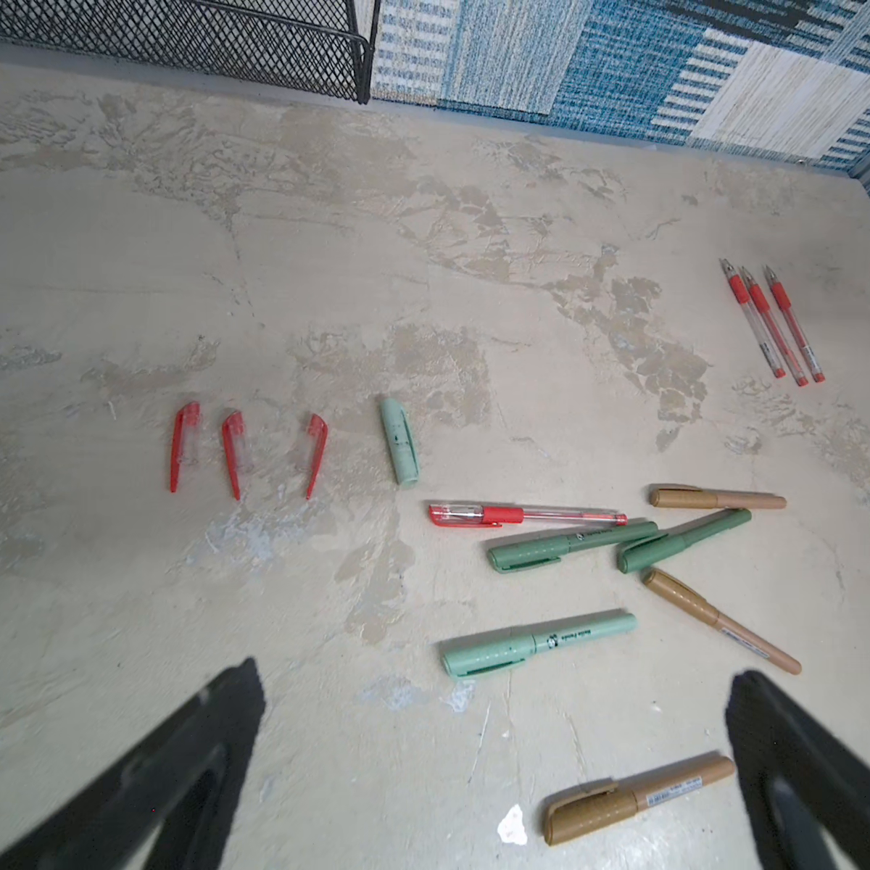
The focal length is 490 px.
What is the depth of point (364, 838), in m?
0.251
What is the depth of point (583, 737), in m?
0.304
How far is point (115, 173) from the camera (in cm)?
34.6
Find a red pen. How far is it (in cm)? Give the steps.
Position in the image: (779, 291)
Edges: (766, 265), (820, 382)
Apparent span = √((820 − 766)² + (382 − 265)²) = 129 px
Real span ≈ 14.1 cm
Distance = focal length × real span / apparent span = 490 × 14.1 / 129 = 53.6 cm
